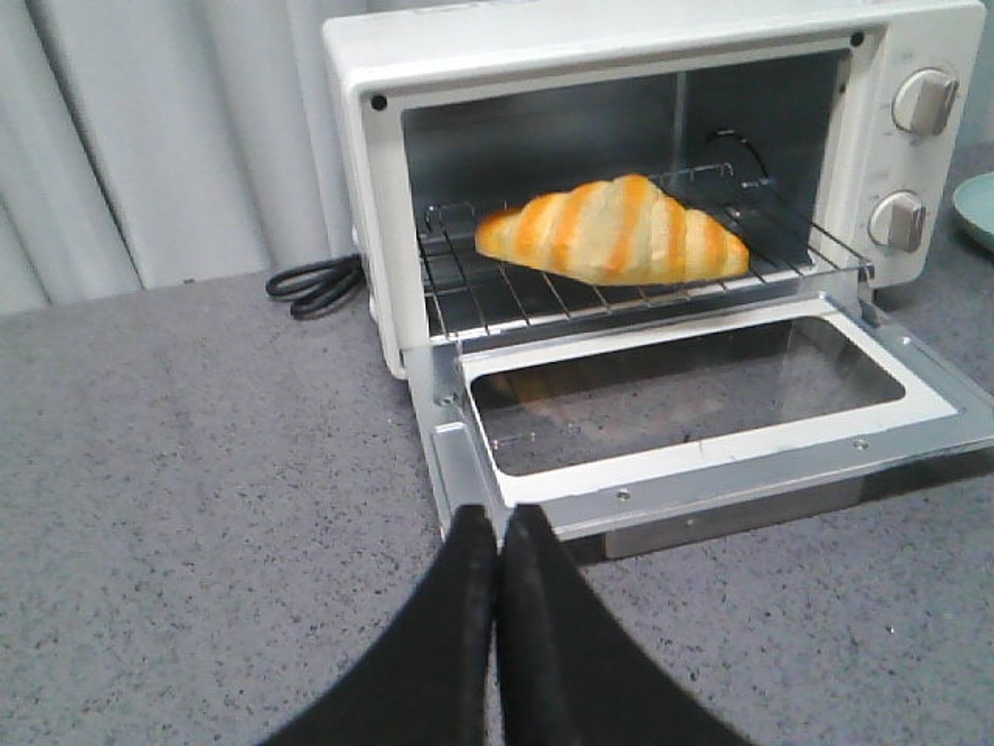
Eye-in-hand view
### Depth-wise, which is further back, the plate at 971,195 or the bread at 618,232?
plate

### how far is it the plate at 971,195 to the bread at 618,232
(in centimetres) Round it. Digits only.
42

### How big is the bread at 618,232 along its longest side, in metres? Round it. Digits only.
0.14

